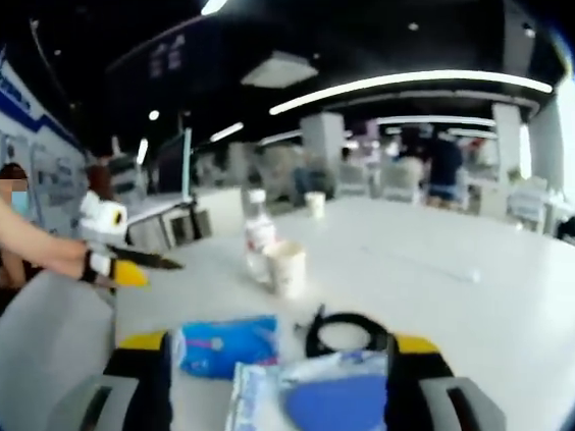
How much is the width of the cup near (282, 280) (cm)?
6 cm
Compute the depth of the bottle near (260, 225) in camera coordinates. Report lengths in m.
0.39 m
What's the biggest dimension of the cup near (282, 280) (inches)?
4 in
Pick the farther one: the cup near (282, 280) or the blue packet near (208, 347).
the cup
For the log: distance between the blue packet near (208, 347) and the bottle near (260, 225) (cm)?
23 cm
